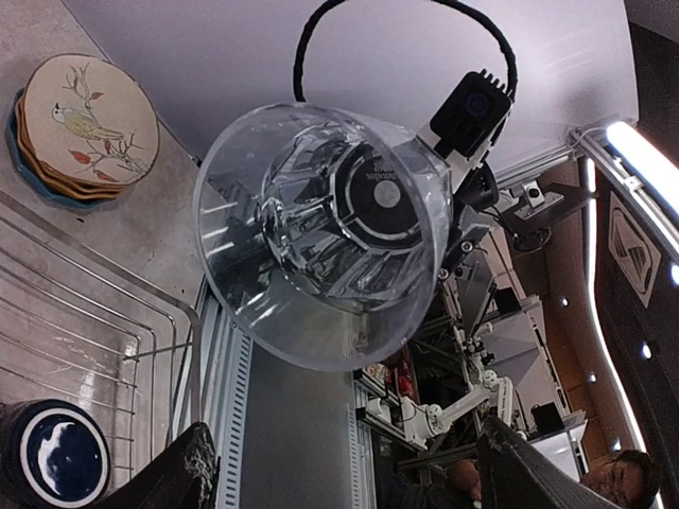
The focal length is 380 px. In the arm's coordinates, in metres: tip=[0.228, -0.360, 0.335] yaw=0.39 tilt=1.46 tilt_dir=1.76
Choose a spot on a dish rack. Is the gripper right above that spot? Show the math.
Dish rack: at (96, 338)
Where the gripper would land: (53, 469)
Gap right in the image ≈ 0.026 m
Gap up in the image ≈ 0.171 m
Image right, in the arm's axes = (cos(yaw), sin(yaw)) = (cos(0.39), sin(0.39)) = (0.925, 0.380)
Image up, in the arm's axes = (-sin(yaw), cos(yaw)) = (-0.380, 0.925)
Move = gap right × image right + gap up × image up = 0.026 × (0.925, 0.380) + 0.171 × (-0.380, 0.925) = (-0.041, 0.168) m
Goal = tip + move = (0.228, -0.360) + (-0.041, 0.168) = (0.187, -0.192) m
Distance to move = √((-0.041)² + 0.168²) = 0.173 m
Lined up (within 0.02 m)? 0.173 ≥ 0.02, so no
